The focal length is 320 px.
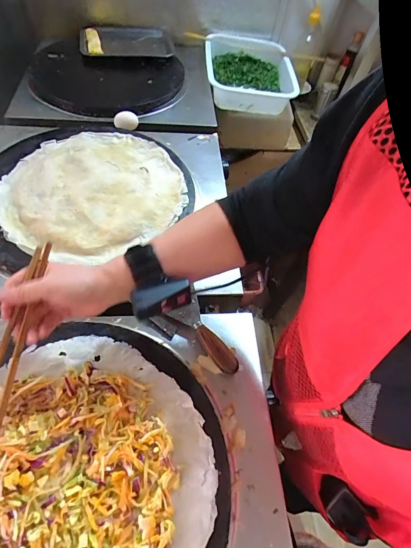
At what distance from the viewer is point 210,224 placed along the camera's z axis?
1.335ft

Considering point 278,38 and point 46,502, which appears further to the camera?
point 278,38

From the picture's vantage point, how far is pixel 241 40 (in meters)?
1.001

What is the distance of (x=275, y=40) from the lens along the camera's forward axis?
0.997m

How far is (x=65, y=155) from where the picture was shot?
2.030 feet

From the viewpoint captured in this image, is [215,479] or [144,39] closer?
[215,479]

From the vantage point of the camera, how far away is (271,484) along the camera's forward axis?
406mm

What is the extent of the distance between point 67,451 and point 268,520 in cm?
25.0

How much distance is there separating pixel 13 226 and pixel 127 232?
184 mm

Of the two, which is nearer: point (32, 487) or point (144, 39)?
point (32, 487)

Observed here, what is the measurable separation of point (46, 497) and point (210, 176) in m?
0.601

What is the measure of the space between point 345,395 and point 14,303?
0.355 metres

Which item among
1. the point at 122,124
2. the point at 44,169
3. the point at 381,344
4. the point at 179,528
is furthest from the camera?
the point at 122,124

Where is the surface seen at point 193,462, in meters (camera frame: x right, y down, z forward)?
(-0.014, 0.219, 0.378)

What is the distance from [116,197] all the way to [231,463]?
0.454m

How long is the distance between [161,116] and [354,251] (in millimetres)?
689

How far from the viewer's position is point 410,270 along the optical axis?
0.742 ft

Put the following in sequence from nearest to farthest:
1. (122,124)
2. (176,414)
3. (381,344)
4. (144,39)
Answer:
(381,344), (176,414), (122,124), (144,39)

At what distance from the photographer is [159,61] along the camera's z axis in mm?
889

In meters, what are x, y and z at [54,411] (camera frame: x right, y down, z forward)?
(-0.185, 0.169, 0.397)

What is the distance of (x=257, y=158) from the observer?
3.332 feet

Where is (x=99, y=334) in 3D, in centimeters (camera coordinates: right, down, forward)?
(-15.2, 8.6, 46.5)

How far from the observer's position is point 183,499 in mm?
362
